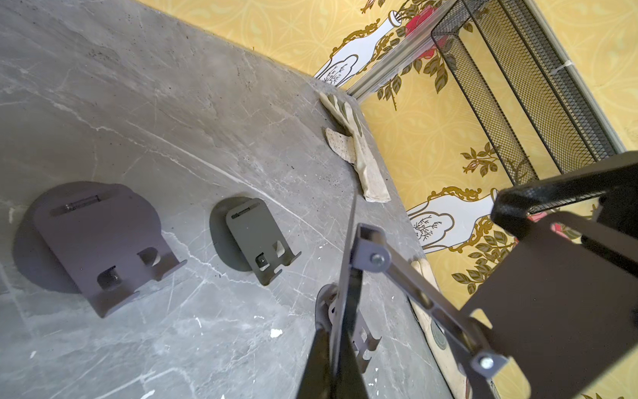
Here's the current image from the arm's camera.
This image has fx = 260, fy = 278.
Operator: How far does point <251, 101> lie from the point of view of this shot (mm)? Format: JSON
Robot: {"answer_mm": 398}
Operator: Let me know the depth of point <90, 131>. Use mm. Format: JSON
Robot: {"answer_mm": 226}
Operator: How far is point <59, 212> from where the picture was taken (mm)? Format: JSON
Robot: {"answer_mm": 181}
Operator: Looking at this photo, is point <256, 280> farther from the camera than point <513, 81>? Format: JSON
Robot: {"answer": false}
